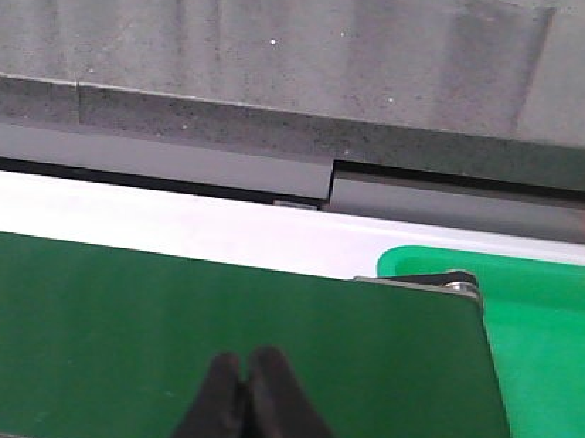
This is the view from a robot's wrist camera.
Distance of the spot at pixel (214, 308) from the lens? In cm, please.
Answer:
Roughly 39.8 cm from the viewpoint.
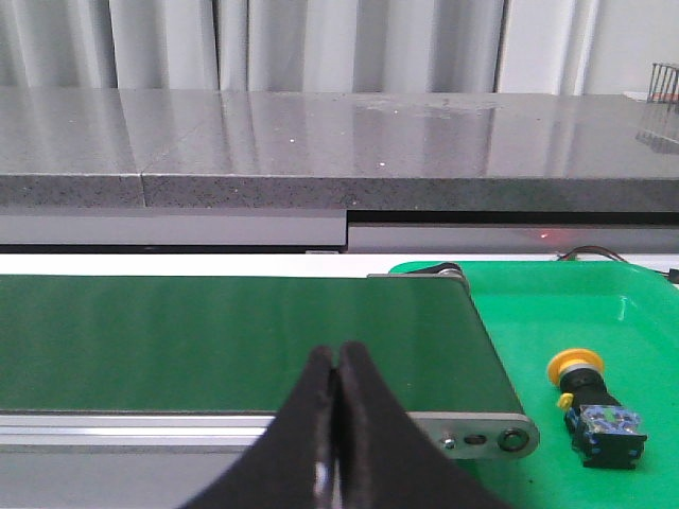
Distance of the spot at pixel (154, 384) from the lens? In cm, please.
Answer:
Roughly 29.4 cm from the viewpoint.
